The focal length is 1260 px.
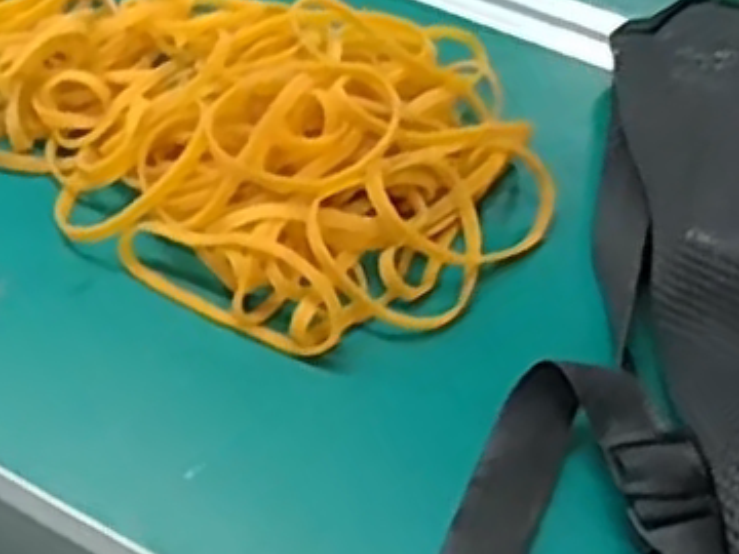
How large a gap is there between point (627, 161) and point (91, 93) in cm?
20.6

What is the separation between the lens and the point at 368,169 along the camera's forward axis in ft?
1.457

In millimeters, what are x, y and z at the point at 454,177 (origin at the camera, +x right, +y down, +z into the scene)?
(32, -37, 467)

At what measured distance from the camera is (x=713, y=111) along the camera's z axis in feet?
1.425

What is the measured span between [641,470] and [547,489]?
32mm

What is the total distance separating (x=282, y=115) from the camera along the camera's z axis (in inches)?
17.85

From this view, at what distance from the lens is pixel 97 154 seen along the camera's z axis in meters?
0.473

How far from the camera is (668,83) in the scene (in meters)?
0.460

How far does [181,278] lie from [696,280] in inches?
7.14

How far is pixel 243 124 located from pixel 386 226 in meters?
0.068

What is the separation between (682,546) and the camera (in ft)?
1.200

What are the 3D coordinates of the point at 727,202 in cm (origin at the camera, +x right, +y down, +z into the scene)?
(11.7, -2.5, 41.2)

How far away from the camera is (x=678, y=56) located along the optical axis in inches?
18.27

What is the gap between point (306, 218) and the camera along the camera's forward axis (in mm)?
436

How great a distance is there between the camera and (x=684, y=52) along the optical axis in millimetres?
461

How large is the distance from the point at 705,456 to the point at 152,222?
0.204m

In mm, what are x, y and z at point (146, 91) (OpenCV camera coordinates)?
(-85, -71, 480)

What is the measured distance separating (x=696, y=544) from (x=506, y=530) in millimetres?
56
